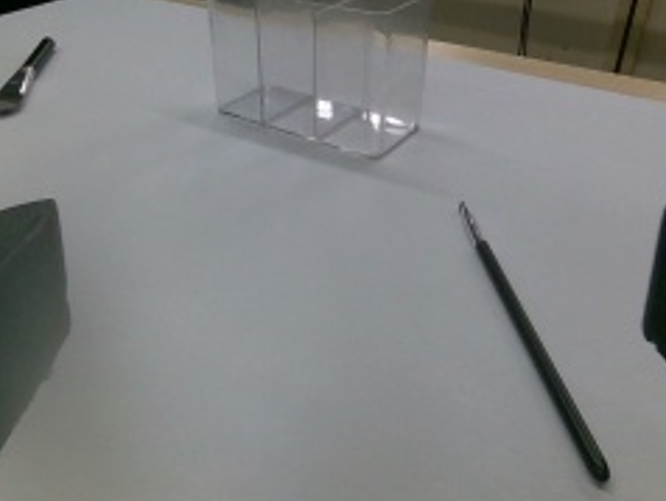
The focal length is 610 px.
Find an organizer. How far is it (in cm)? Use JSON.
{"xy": [317, 12], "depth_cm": 32.5}
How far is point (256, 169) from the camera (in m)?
0.346
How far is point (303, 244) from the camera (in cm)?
28.3
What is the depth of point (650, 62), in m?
1.423
